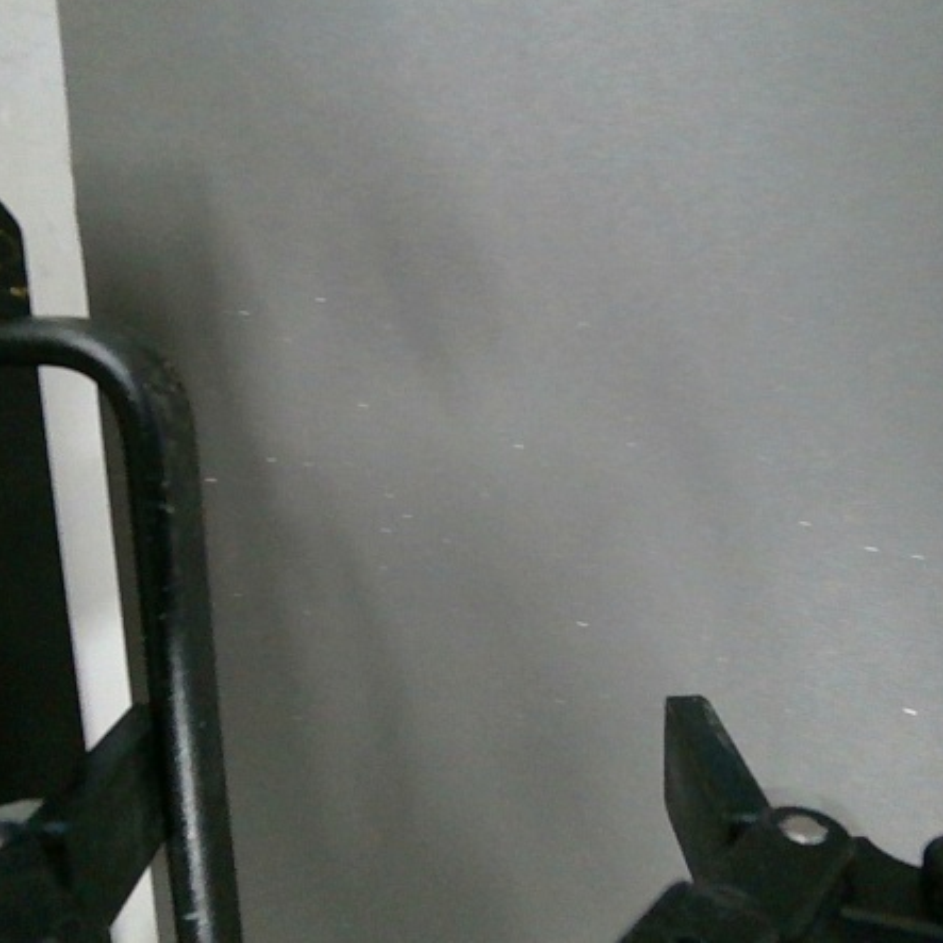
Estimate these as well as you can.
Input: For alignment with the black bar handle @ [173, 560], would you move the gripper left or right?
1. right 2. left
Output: 2
